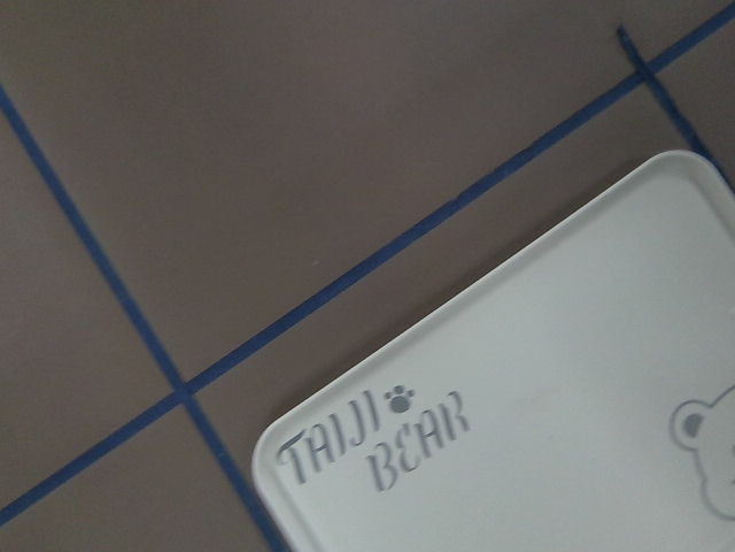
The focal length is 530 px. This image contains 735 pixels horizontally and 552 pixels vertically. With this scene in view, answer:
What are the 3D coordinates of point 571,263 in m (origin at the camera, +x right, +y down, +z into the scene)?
(0.145, -0.011, 0.382)

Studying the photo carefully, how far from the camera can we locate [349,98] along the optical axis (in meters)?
0.39

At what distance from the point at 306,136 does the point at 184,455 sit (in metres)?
0.25

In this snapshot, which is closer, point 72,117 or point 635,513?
point 635,513

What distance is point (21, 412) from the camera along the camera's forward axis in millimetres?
385

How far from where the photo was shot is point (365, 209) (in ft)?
1.28

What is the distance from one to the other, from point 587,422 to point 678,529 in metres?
0.10

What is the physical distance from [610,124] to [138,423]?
40.4 centimetres

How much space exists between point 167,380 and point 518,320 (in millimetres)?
255

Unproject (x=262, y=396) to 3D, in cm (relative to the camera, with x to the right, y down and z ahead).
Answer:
(-7.6, 8.4, 38.2)

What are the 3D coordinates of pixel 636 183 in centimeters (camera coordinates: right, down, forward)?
(19.2, -6.8, 38.2)

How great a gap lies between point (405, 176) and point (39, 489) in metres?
0.35

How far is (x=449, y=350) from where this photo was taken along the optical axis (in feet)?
1.25

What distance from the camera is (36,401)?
385 millimetres

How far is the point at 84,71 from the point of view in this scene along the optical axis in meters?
0.40

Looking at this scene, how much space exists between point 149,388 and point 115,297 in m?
0.07

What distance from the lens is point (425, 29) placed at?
0.40 meters

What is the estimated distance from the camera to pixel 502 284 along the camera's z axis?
0.38m

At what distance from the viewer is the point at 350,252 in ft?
1.27
